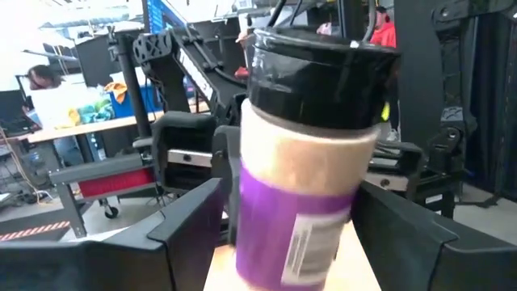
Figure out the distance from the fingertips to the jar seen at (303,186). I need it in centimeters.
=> 3.3 centimeters.
